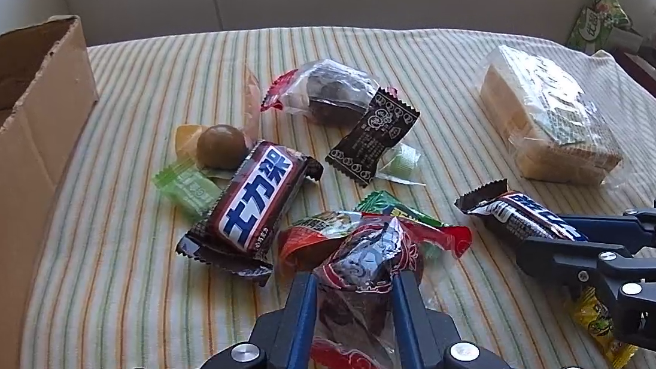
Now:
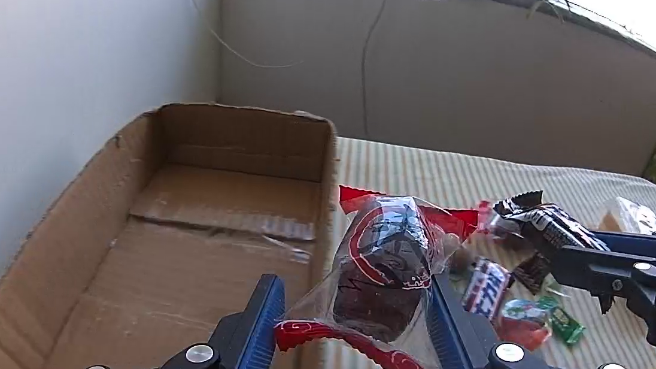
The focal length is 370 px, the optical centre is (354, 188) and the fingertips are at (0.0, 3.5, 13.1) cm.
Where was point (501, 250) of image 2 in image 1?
[316, 131]
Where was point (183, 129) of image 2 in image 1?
out of view
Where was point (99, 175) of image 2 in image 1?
out of view
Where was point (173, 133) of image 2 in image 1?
out of view
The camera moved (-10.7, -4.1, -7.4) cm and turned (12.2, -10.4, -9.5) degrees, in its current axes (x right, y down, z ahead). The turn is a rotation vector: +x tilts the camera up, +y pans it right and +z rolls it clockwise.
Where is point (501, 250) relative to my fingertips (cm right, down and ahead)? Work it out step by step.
In image 1: (316, 131)
Lens distortion: too large to triangulate
Estimated depth ≈ 29.3 cm
Right of the camera ≈ 12.5 cm
Down from the camera ≈ 5.2 cm
Offset = (right, down, depth) - fingertips = (12.5, 5.2, 29.3) - (0.0, 3.5, 13.1) = (12.5, 1.7, 16.2) cm
Is that point where the fingertips would close? no
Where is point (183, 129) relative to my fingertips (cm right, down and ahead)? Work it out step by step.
In image 1: out of view, so can't triangulate
Estimated depth ≈ 30.0 cm
Right of the camera ≈ -15.2 cm
Down from the camera ≈ -5.2 cm
Offset = (right, down, depth) - fingertips = (-15.2, -5.2, 30.0) - (0.0, 3.5, 13.1) = (-15.2, -8.7, 16.9) cm
Is that point where the fingertips would close? no
